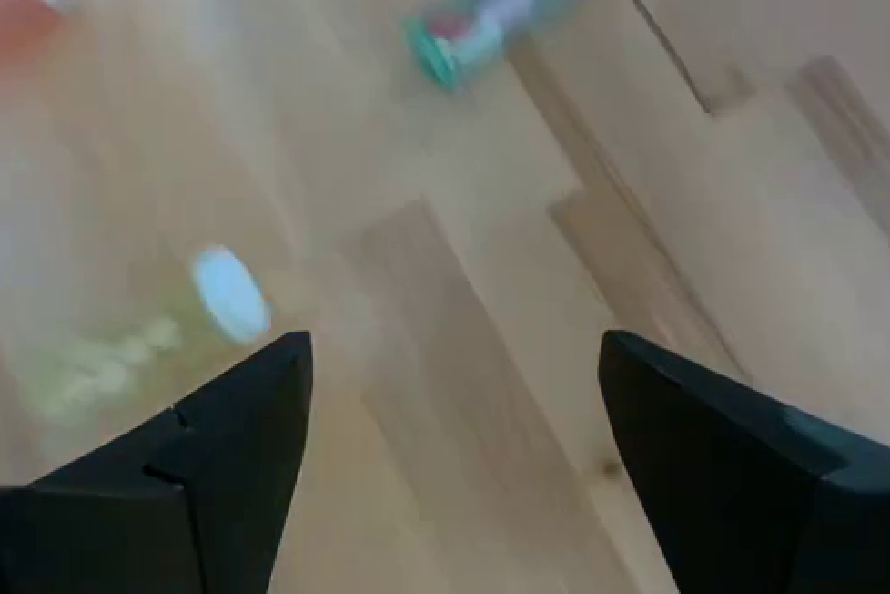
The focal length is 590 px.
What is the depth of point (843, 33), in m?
0.180
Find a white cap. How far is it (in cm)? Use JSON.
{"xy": [230, 296], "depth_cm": 16.1}
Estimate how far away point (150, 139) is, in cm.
19.0
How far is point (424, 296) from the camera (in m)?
0.176
